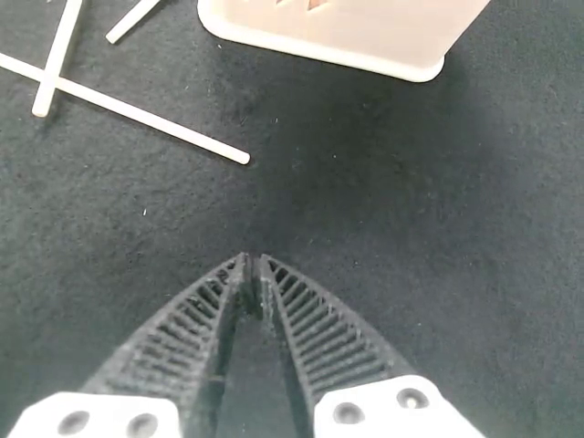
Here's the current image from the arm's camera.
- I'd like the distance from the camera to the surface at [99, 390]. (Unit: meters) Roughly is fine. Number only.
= 0.08
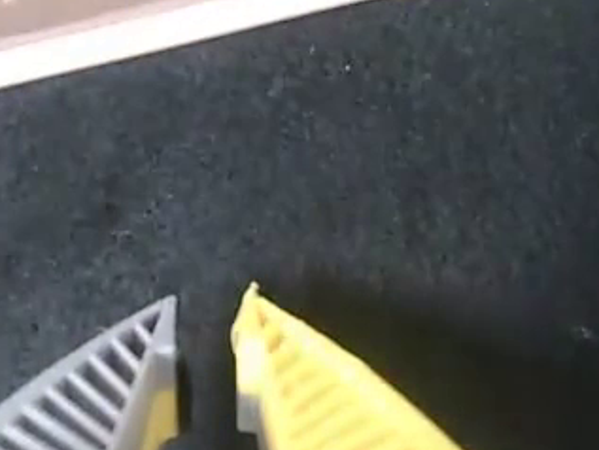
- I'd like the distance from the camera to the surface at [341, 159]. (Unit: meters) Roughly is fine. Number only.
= 0.14
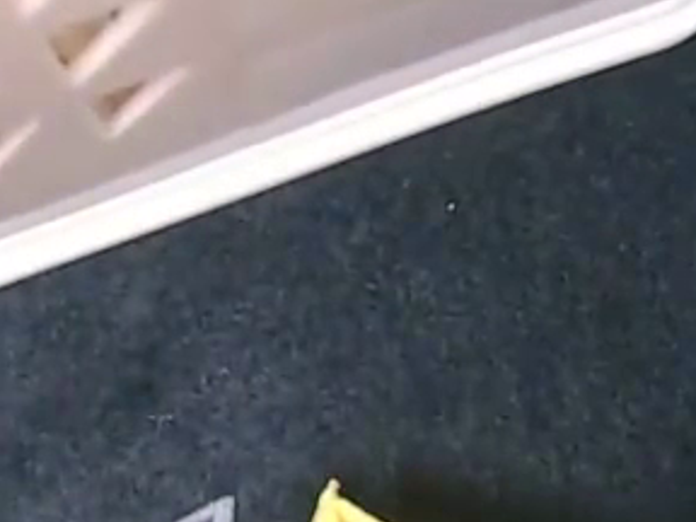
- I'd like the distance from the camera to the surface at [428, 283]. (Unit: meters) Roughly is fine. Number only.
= 0.14
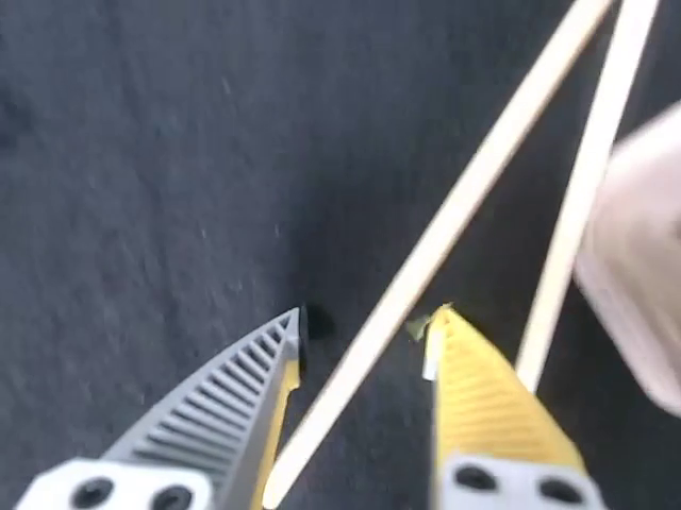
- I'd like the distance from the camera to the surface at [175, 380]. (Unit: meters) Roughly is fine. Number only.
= 0.13
